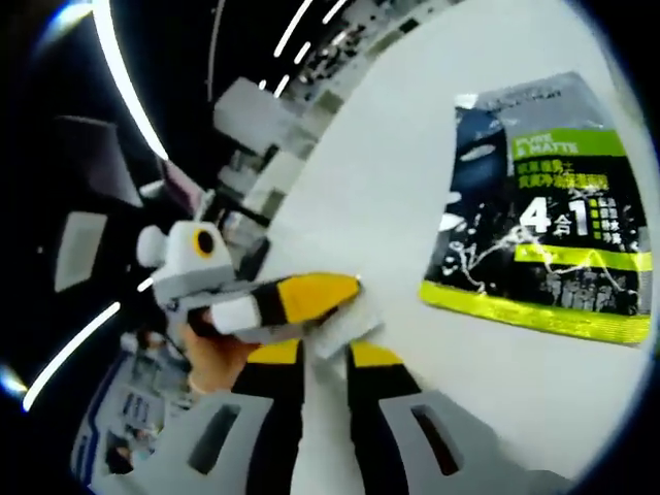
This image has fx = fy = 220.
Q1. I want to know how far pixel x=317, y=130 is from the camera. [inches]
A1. 122.4 in

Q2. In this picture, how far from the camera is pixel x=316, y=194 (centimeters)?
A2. 32.8 cm

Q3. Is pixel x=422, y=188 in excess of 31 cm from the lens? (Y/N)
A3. N

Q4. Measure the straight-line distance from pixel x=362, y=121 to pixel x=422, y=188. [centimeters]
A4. 25.1 cm

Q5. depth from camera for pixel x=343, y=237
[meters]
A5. 0.196 m

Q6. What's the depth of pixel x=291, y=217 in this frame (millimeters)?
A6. 386 mm

